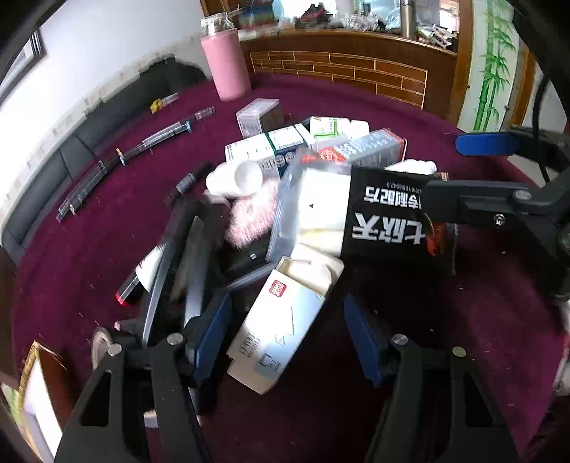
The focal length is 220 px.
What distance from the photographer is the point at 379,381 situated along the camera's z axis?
6.1cm

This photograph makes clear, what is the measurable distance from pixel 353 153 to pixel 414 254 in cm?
9.3

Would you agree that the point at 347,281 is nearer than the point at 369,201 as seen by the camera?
No

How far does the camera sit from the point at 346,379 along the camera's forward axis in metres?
0.10

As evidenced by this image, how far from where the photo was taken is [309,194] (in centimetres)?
10.7

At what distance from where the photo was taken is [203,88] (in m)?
0.45

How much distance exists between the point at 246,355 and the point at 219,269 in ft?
0.17

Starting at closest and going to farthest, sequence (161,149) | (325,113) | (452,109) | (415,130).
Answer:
(415,130)
(325,113)
(161,149)
(452,109)

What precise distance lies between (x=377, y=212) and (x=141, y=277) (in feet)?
0.48

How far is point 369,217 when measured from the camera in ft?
0.34

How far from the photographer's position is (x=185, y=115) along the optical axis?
0.35 meters

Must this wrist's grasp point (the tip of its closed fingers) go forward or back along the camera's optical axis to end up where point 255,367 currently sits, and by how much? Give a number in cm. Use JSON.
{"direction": "back", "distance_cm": 3.7}

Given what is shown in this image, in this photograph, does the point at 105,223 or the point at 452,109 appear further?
the point at 452,109

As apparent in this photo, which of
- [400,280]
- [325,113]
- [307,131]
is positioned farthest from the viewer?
[325,113]

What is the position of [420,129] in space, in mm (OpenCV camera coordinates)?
(170, -141, 211)

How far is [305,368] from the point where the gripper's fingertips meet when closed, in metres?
0.04

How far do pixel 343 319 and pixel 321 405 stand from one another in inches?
2.05

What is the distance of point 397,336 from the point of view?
72 millimetres

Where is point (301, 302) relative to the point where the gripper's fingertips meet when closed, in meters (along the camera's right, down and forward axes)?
(0.007, -0.006, -0.030)

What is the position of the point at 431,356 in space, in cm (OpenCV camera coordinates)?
(5.6, 4.4, 6.1)

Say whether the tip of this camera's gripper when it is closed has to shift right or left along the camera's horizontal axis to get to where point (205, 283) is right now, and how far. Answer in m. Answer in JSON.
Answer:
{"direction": "left", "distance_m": 0.043}

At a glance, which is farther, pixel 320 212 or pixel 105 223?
pixel 105 223

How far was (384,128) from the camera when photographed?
21.9 cm

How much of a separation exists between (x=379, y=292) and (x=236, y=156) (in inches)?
5.77

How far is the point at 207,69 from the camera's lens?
46.33 inches

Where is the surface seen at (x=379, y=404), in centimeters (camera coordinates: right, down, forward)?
(5.1, 9.0, 8.6)

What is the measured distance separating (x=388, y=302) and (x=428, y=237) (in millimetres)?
45
